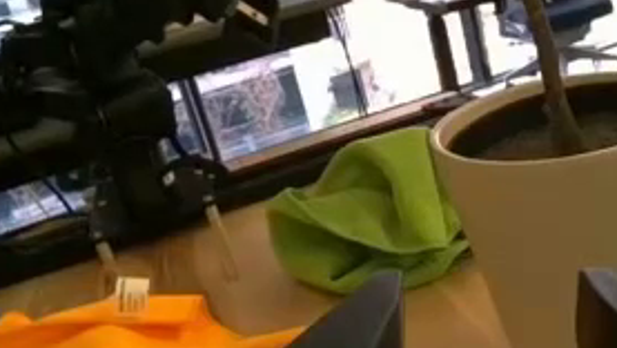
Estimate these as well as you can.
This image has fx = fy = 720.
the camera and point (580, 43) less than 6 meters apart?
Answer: Yes
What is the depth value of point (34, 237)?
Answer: Looks like 79 centimeters.
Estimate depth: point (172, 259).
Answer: 69 centimeters or so.
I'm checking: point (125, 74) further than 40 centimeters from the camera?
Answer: Yes
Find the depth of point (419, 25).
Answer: Around 344 centimeters.
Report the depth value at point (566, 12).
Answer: About 330 centimeters from the camera.
